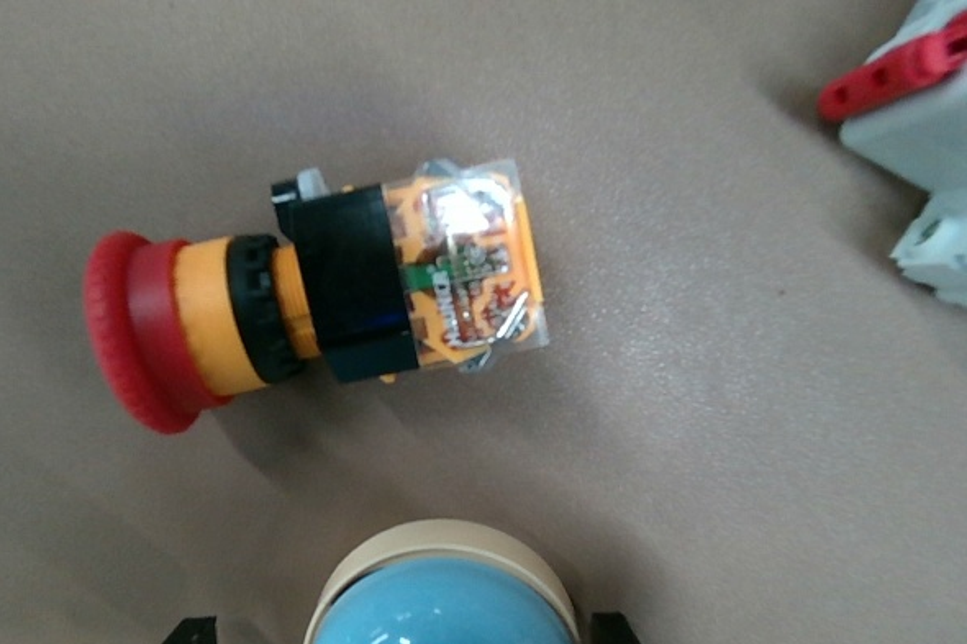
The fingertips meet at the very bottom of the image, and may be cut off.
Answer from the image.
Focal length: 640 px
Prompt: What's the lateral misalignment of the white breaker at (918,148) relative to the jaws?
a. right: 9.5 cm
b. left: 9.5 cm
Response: a

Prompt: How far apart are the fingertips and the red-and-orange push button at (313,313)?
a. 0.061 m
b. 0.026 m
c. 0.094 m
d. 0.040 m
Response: c

